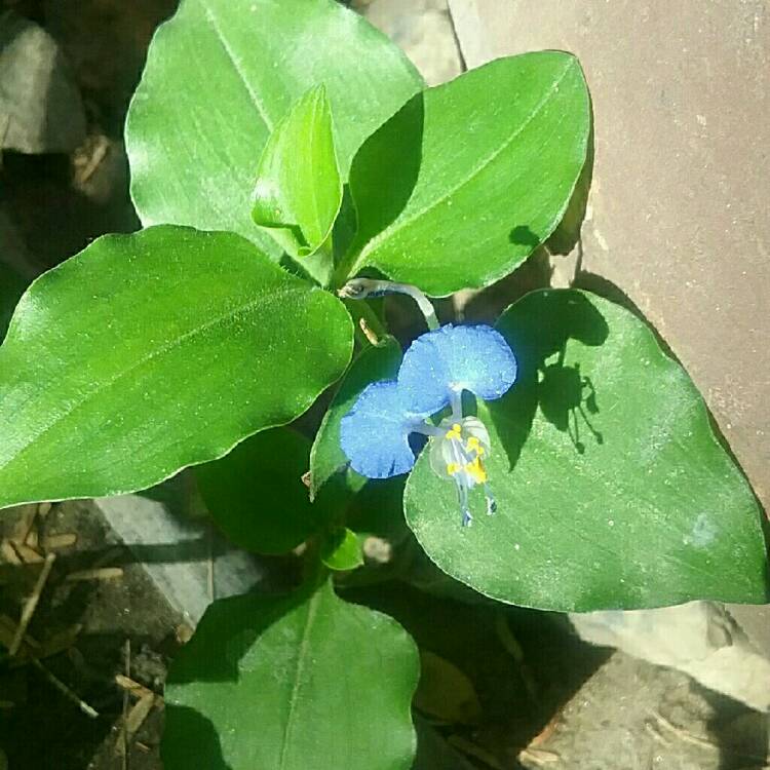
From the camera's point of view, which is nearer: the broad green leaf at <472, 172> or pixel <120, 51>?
The broad green leaf at <472, 172>.

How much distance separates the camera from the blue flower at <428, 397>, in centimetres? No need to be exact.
22 centimetres.

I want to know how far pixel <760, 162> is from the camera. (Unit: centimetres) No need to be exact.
21 centimetres.

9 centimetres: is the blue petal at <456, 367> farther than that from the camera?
Yes.

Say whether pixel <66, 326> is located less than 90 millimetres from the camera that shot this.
No.

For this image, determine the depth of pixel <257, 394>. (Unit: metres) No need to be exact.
0.22 metres.

